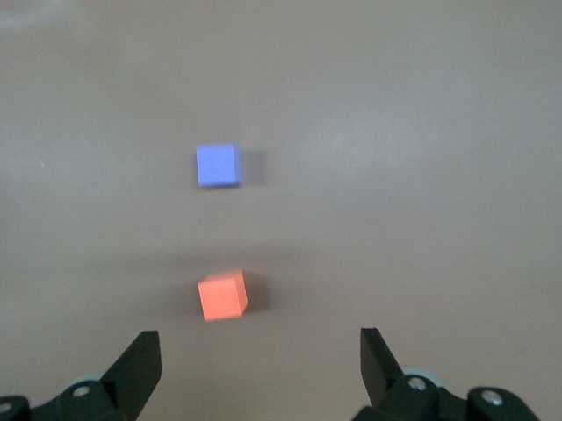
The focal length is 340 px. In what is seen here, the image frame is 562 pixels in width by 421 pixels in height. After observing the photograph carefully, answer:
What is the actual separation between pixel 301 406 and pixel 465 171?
0.504 m

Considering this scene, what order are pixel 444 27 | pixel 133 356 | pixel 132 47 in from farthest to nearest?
pixel 132 47 → pixel 444 27 → pixel 133 356

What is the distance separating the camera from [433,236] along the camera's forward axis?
0.575 metres

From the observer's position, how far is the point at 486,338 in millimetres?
580

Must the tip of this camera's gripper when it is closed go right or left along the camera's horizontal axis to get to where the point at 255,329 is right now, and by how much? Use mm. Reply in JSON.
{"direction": "left", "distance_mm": 40}

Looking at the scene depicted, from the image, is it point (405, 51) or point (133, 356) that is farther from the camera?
point (405, 51)

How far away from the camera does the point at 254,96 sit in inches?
22.90

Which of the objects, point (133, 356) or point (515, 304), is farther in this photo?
point (515, 304)

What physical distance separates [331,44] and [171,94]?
0.287 metres

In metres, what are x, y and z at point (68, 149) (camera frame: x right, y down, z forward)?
(-0.391, -0.114, 0.613)

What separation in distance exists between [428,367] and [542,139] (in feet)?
1.407

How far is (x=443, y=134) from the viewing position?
1.846 ft

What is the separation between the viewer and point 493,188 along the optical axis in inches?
22.15

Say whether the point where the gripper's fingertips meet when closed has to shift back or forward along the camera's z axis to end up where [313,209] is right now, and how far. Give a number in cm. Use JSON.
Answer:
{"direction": "forward", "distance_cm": 42.4}

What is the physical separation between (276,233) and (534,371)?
50.2 centimetres

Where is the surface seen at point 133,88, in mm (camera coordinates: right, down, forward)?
(-265, -219, 596)

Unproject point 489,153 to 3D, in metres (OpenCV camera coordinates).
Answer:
(0.342, -0.096, 0.559)

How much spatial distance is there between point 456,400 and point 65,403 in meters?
0.117

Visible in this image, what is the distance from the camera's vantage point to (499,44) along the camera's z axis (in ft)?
1.791

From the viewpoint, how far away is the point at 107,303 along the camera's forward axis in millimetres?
627

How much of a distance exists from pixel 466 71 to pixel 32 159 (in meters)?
0.777

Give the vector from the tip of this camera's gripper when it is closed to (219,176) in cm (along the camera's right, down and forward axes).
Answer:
(-9.0, -11.5, 37.0)

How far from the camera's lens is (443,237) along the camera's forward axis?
1.883 feet

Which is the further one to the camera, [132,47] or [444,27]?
[132,47]

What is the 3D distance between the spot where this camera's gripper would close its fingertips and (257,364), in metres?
0.501

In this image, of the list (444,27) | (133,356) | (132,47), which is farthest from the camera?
(132,47)

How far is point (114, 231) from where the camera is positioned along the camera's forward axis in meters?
0.616
